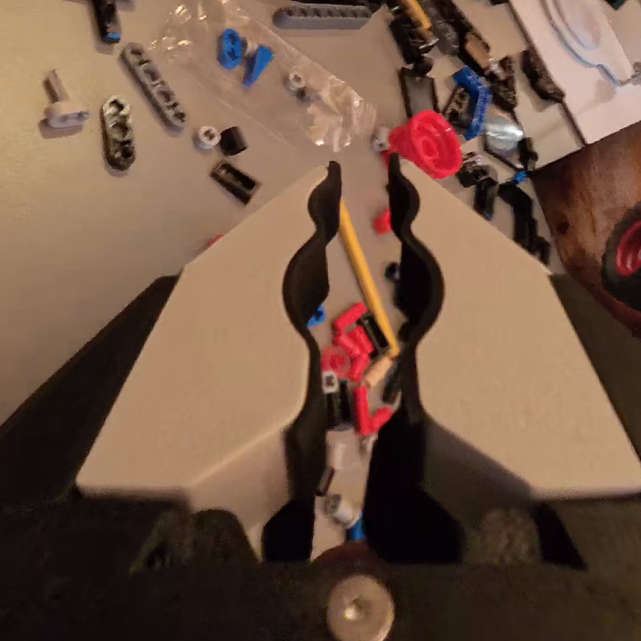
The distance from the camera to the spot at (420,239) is 10 centimeters.
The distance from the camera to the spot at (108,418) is 8 centimeters.
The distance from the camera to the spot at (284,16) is 21 centimeters.
